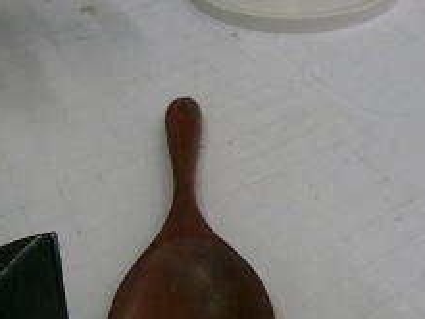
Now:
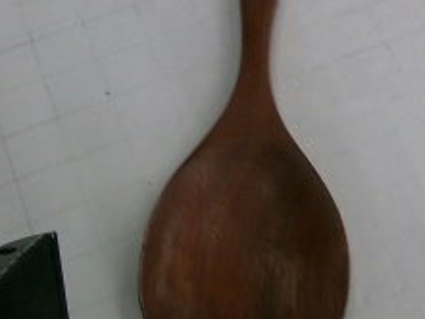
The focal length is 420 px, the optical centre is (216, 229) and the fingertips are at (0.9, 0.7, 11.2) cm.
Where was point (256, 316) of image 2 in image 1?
out of view
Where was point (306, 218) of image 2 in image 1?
[236, 289]
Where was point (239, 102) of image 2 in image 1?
[174, 216]
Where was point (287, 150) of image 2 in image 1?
[214, 243]
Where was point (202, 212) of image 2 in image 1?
[153, 297]
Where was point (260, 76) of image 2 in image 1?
[189, 199]
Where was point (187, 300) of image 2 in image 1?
out of view
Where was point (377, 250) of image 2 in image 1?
[302, 309]
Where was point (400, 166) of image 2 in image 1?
[307, 246]
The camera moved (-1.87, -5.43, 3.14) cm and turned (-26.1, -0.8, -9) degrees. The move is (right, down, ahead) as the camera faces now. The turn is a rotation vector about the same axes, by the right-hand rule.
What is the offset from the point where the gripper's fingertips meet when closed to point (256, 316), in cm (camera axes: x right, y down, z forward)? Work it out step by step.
In image 1: out of view, so can't triangulate
Estimated depth ≈ 14.4 cm
Right of the camera = (x − centre x) × depth ÷ focal length = (256 − 216) × 14.4 ÷ 420 = 1.4 cm
Down from the camera = (y − centre y) × depth ÷ focal length = (316 − 229) × 14.4 ÷ 420 = 3.0 cm
Offset = (right, down, depth) − fingertips = (1.4, 3.0, 14.4) − (0.9, 0.7, 11.2) = (0.5, 2.3, 3.2) cm
If I closed now, would that point be between the fingertips? no
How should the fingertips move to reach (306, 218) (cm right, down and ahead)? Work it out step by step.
In image 1: (236, 289)
Lens distortion: small
Without the rotation = (236, 289) rotated by (26.1, 0.8, 9) degrees = (248, 97)
Shift in y = 97 − 218 = -121 px
Pixels from centre = 97 − 229 = -132 px
Depth = (focal length × move down − pixels from centre × move ahead) ÷ shift = (420 × (-5.43) − (-132) × 3.14) ÷ (-121) = (-2280.6 − (-414.48)) ÷ (-121) = -1866.12 ÷ (-121) = 15.4 cm
Right of the camera = (x − centre x) × depth ÷ focal length = (306 − 216) × 15.4 ÷ 420 = 3.3 cm
Down from the camera = (y − centre y) × depth ÷ focal length = (218 − 229) × 15.4 ÷ 420 = -0.4 cm
Offset = (right, down, depth) − fingertips = (3.3, -0.4, 15.4) − (0.9, 0.7, 11.2) = (2.4, -1.1, 4.2) cm
If I closed now, would that point be between the fingertips? no
